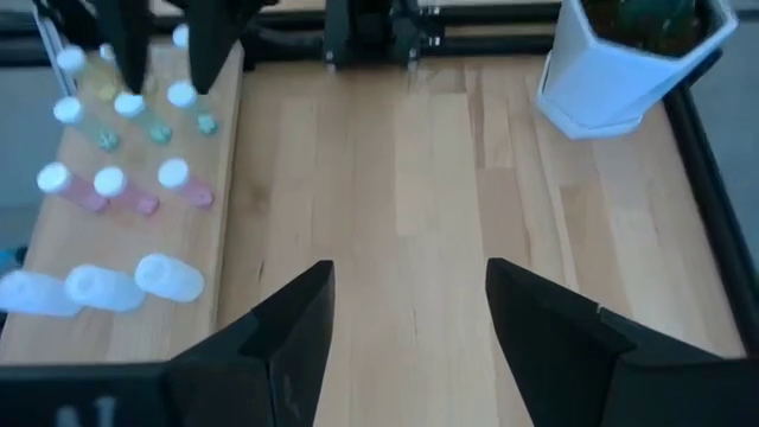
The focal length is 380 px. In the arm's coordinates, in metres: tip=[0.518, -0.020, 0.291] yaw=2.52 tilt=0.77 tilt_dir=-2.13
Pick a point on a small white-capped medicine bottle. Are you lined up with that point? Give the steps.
Small white-capped medicine bottle: pixel (131, 106)
Where the gripper would land if it went straight down: (407, 349)
Error right in the image ≈ -0.271 m
Error up in the image ≈ 0.223 m
Image right, in the arm's axes = (cos(yaw), sin(yaw)) = (cos(2.52), sin(2.52)) = (-0.813, 0.582)
Image up, in the arm's axes = (-sin(yaw), cos(yaw)) = (-0.582, -0.813)
Move = error right × image right + error up × image up = -0.271 × (-0.813, 0.582) + 0.223 × (-0.582, -0.813) = (0.091, -0.339) m
Target = tip + move = (0.518, -0.020) + (0.091, -0.339) = (0.609, -0.359) m
Distance to move = √(0.091² + (-0.339)²) = 0.351 m
Lined up (within 0.02 m)? 0.351 ≥ 0.02, so no
